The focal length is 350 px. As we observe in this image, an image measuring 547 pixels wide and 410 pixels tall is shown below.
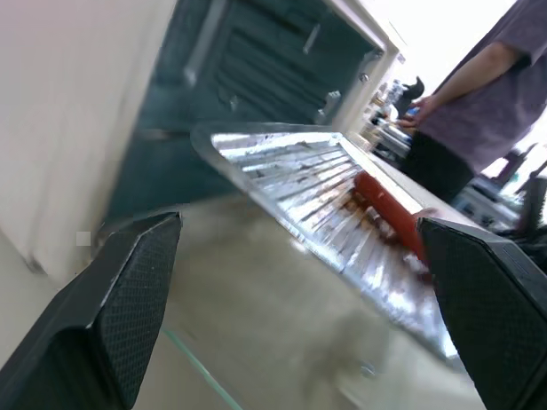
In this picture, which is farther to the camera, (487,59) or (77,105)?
(487,59)

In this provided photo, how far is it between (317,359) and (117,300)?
20.2 cm

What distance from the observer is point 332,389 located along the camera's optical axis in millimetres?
223

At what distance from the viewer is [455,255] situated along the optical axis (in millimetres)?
85

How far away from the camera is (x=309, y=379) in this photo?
220mm

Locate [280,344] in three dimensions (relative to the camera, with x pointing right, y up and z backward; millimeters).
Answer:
(4, -93, -231)

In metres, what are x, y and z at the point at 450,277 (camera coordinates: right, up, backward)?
(0.044, -0.018, -0.086)

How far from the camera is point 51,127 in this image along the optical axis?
0.472 feet

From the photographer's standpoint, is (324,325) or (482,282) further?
(324,325)

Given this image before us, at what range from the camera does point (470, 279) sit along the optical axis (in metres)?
0.08

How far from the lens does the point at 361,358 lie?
256 mm

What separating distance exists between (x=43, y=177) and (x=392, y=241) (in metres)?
0.22

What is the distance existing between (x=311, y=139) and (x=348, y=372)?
0.635ft

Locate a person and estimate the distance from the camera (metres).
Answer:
(488, 97), 0.966 metres

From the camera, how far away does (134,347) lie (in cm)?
6.9

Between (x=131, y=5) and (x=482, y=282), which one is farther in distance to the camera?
(x=131, y=5)

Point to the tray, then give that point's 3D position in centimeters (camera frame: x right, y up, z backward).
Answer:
(284, 162), at (0.8, 3.0, -25.2)

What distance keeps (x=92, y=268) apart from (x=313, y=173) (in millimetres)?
213

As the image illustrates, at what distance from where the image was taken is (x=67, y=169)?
0.14 m
